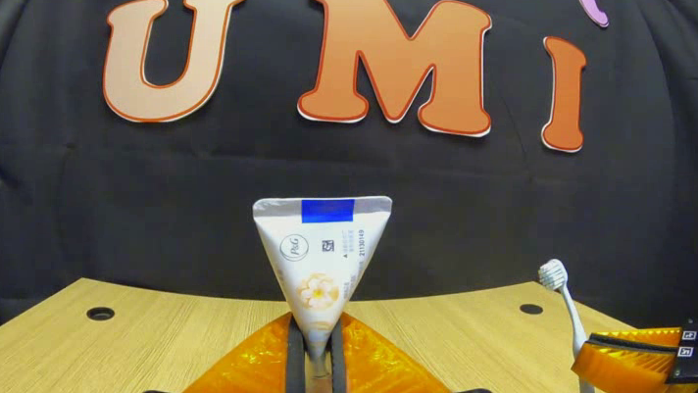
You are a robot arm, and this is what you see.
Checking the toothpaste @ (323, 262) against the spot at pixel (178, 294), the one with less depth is the toothpaste @ (323, 262).
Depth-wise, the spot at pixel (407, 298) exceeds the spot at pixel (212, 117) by 120 mm.
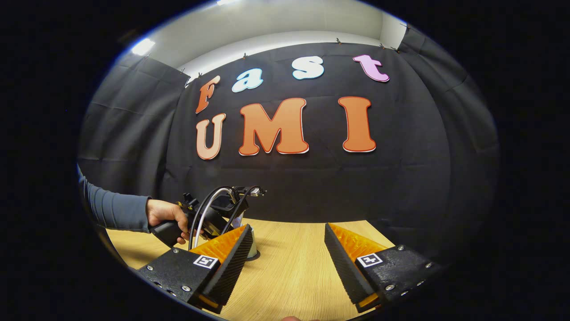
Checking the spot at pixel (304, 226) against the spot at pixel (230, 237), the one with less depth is the spot at pixel (230, 237).
